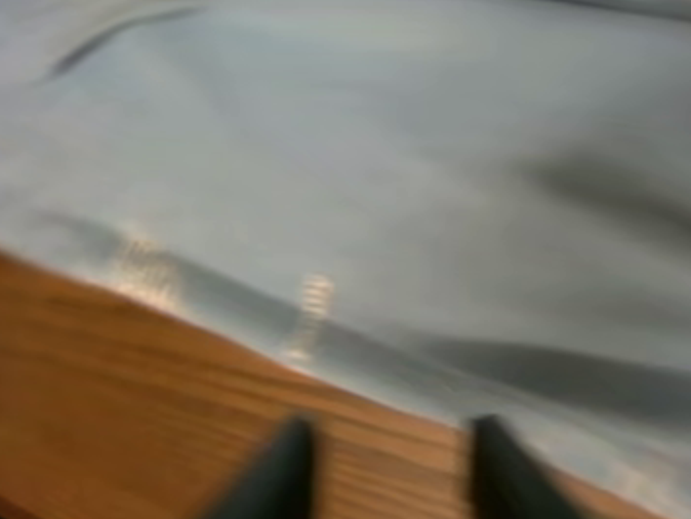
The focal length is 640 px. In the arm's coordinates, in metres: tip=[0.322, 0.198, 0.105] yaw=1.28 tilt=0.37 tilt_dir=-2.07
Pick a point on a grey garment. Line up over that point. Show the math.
Grey garment: at (541, 139)
Where the gripper would land: (524, 211)
Error right in the picture ≈ 0.004 m
Error up in the picture ≈ 0.022 m
Picture right, in the arm's axes = (cos(yaw), sin(yaw)) = (cos(1.28), sin(1.28)) = (0.287, 0.958)
Picture up, in the arm's axes = (-sin(yaw), cos(yaw)) = (-0.958, 0.287)
Move = error right * picture right + error up * picture up = 0.004 * (0.287, 0.958) + 0.022 * (-0.958, 0.287) = (-0.020, 0.010) m
New position = tip + move = (0.322, 0.198) + (-0.020, 0.010) = (0.302, 0.208) m
Distance to move = sqrt((-0.020)^2 + 0.010^2) = 0.022 m
Lined up to begin with (within 0.02 m)? 0.022 >= 0.02, so no
